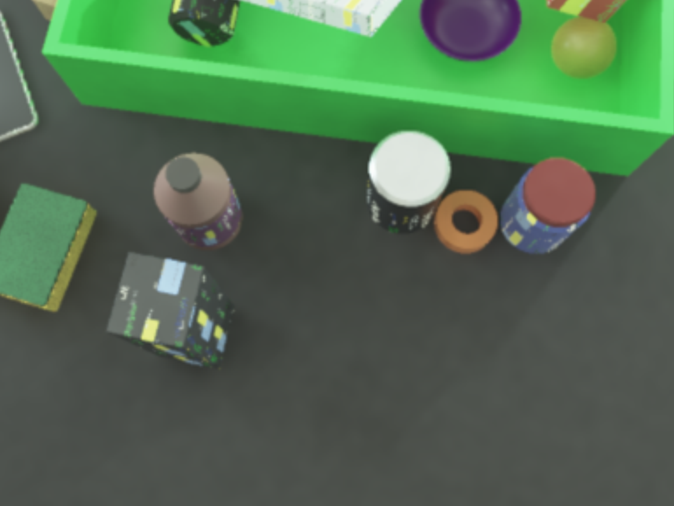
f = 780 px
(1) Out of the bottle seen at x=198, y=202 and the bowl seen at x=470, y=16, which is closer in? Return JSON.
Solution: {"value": "bottle"}
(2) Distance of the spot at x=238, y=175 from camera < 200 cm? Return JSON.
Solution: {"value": true}
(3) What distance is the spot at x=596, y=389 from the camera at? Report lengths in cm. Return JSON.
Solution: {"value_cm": 77.8}
